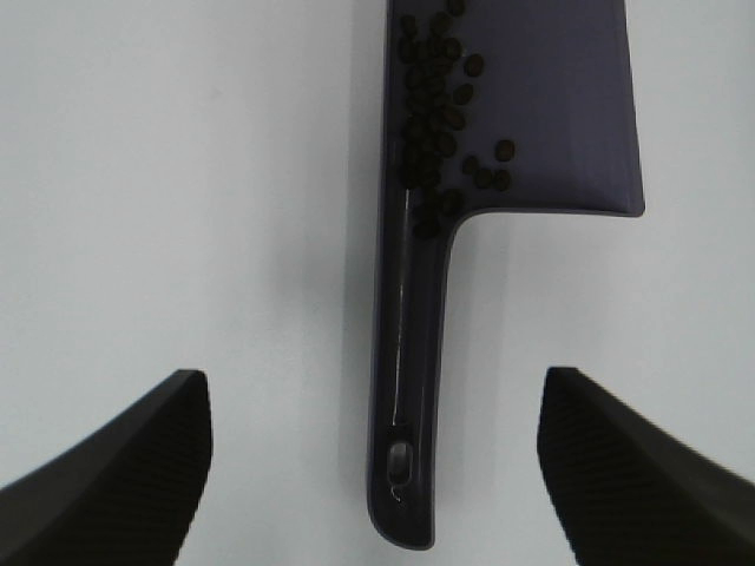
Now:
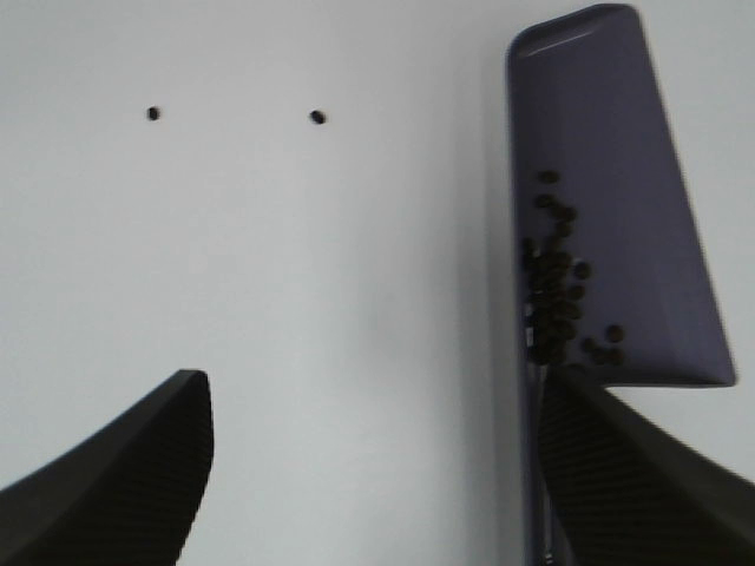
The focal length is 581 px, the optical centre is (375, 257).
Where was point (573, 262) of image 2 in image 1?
[464, 52]
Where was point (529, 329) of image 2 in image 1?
[397, 141]
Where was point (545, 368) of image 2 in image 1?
[414, 192]
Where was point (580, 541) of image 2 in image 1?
on the gripper
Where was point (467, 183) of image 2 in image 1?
out of view
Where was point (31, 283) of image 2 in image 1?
out of view
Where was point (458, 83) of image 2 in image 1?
out of view
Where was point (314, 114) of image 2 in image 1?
out of view
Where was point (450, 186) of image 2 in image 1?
out of view
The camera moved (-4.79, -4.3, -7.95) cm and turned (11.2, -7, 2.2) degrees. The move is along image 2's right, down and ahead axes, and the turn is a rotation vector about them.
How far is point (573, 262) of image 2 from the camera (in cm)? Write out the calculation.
In image 1: (464, 52)
Lens distortion: small
With the camera's turn undone = (464, 52) rotated by (-11.2, 7, -2.2) degrees = (527, 165)
Parallax in y = 165 - 262 = -97 px
Pixels from centre = 165 - 257 = -92 px
Depth = (focal length × move down - pixels from centre × move ahead) / parallax = (581 × (-4.3) - (-92) × (-7.95)) / (-97) = (-2498.3 - 731.4) / (-97) = -3229.7 / (-97) = 33.3 cm
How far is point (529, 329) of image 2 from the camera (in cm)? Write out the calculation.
In image 1: (397, 141)
Lens distortion: small
With the camera's turn undone = (397, 141) rotated by (-11.2, 7, -2.2) degrees = (466, 253)
Parallax in y = 253 - 329 = -76 px
Pixels from centre = 253 - 257 = -4 px
Depth = (focal length × move down - pixels from centre × move ahead) / parallax = (581 × (-4.3) - (-4) × (-7.95)) / (-76) = (-2498.3 - 31.8) / (-76) = -2530.1 / (-76) = 33.3 cm
